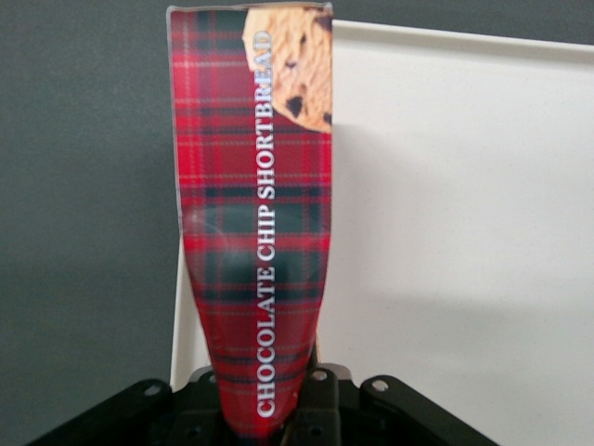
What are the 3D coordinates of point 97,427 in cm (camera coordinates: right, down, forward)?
(-5.2, 5.2, 9.3)

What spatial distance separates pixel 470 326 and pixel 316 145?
17.5cm

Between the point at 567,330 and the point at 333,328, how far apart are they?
14.0cm

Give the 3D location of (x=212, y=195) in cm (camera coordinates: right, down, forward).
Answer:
(-2.2, -0.8, 9.2)

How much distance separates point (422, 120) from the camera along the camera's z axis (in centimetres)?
20.4

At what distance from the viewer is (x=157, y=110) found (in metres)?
0.20

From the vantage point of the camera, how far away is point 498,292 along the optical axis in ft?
0.69

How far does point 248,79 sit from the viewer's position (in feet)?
0.29

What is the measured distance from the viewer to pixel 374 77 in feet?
0.66

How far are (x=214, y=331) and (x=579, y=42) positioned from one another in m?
0.24

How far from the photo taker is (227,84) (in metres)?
0.09

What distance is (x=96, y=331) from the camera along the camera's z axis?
218 millimetres

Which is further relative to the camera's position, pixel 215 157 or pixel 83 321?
pixel 83 321

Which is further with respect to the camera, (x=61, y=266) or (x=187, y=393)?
(x=61, y=266)

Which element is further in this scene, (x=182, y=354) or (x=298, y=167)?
(x=182, y=354)

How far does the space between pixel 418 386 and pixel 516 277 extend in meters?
0.09

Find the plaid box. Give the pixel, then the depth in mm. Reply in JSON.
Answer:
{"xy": [255, 223], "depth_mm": 93}

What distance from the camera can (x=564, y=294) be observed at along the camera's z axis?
21.1 cm

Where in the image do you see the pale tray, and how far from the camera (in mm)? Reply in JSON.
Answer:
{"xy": [455, 241], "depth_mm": 209}
